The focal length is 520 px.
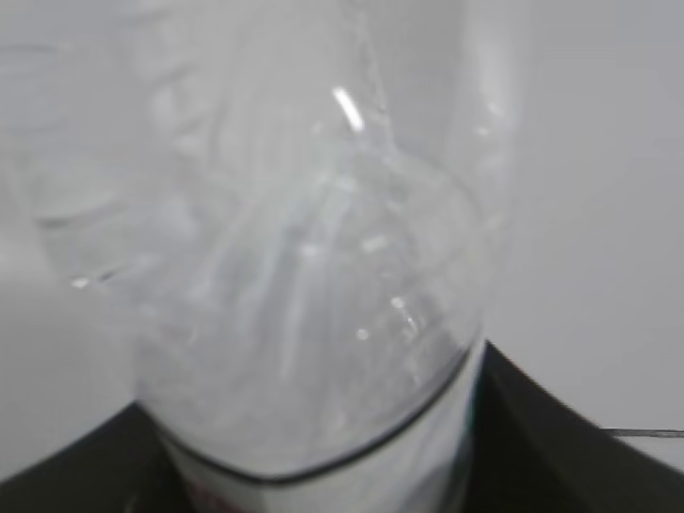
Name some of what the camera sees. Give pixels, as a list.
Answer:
- bottle [311, 267]

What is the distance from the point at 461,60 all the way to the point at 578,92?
0.075 m

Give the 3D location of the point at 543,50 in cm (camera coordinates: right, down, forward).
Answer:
(12.7, -11.9, 33.7)

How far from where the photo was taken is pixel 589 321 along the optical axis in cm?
31.3

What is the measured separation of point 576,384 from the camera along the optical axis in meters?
0.312

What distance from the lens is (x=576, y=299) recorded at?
0.316 meters

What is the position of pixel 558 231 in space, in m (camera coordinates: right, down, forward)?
(0.131, -0.003, 0.324)

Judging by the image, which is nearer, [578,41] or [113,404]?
[113,404]

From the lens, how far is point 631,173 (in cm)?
31.4

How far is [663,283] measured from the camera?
0.993ft

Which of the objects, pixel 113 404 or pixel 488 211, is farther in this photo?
pixel 488 211

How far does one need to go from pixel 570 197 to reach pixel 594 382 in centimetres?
11.0

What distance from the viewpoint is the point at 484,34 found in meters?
0.344

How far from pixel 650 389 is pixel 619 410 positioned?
0.021m

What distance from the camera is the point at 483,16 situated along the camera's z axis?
1.136 ft

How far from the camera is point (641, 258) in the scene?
1.008ft

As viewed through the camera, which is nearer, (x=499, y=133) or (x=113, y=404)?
(x=113, y=404)

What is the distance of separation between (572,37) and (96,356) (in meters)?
0.324
